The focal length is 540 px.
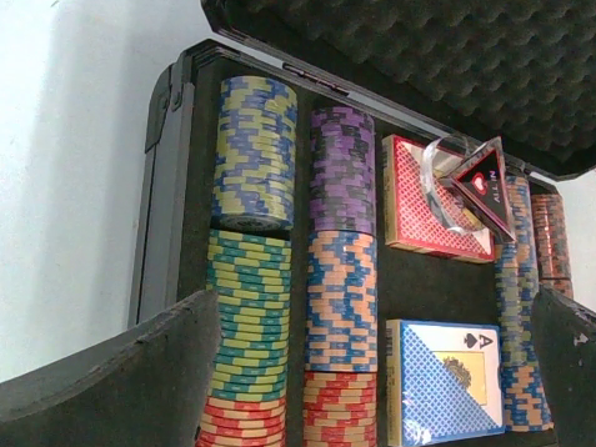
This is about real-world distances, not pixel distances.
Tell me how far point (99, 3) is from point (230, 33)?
3.06 inches

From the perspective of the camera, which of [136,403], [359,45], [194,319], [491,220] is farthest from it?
[491,220]

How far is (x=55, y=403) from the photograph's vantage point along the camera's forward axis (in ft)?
0.262

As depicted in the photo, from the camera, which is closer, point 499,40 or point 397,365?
point 397,365

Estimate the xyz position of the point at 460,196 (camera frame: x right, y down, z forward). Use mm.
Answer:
(99, -16, 319)

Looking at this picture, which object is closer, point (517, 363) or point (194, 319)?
point (194, 319)

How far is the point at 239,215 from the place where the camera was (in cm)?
23.7

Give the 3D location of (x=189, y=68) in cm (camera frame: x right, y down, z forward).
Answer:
(-4.7, -6.9, 25.0)

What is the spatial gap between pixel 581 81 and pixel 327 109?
18.9 cm

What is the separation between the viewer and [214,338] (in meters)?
0.149

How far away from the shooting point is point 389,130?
31.3cm

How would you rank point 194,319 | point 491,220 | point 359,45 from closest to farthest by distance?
point 194,319, point 359,45, point 491,220

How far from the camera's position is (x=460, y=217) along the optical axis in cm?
32.2

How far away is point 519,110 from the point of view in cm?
36.3

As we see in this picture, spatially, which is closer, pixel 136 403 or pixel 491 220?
pixel 136 403

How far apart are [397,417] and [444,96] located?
7.91 inches

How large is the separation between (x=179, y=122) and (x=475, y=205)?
17.9 cm

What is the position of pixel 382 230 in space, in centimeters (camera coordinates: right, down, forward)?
(4.8, 0.4, 29.6)

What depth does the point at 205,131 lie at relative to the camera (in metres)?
0.246

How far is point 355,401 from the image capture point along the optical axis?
0.797 feet

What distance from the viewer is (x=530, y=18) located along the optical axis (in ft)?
0.950

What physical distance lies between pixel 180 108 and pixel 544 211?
281 millimetres

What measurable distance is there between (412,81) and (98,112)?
176mm
